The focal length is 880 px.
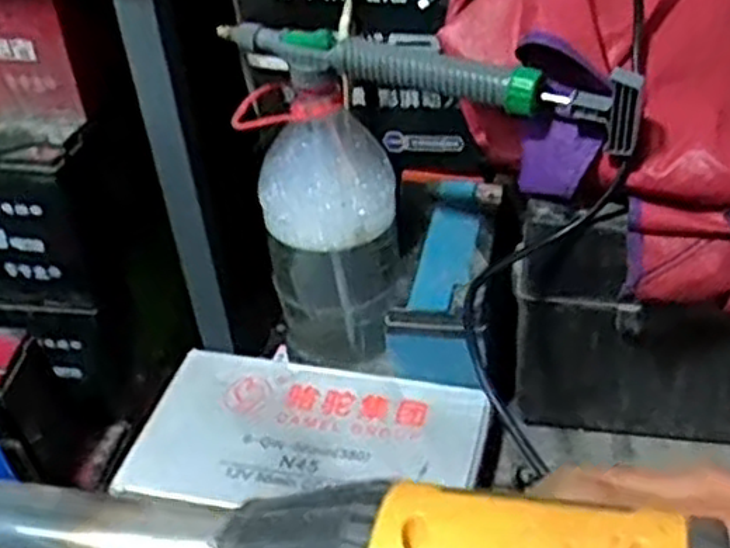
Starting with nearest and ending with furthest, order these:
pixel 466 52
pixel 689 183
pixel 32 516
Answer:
pixel 32 516
pixel 689 183
pixel 466 52

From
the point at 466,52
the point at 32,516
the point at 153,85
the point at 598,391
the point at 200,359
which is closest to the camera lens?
the point at 32,516

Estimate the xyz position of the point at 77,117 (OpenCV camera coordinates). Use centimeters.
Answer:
(-27.2, -15.1, 88.0)

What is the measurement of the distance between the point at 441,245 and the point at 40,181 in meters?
0.390

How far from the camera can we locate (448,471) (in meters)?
0.630

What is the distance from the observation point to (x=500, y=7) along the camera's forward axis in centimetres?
58.3

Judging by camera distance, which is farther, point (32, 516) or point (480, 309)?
point (480, 309)

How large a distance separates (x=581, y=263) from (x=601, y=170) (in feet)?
0.226

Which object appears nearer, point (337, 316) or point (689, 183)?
point (689, 183)

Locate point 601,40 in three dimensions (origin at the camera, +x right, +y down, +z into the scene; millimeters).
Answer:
(154, -153, 557)

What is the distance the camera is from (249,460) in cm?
65.4

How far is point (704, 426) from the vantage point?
2.178 feet

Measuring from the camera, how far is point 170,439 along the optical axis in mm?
670

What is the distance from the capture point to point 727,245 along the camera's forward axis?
0.540m

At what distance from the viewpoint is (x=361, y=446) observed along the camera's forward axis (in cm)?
65.5

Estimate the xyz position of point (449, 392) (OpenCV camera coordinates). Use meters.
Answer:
(0.065, 0.089, 0.672)

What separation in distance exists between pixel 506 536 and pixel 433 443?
0.419 m

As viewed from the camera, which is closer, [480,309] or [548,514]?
[548,514]

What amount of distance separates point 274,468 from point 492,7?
14.04 inches

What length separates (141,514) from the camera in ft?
0.908

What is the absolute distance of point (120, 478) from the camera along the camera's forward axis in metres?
0.649

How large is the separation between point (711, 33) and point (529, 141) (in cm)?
14.9

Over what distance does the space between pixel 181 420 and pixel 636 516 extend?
0.498 meters
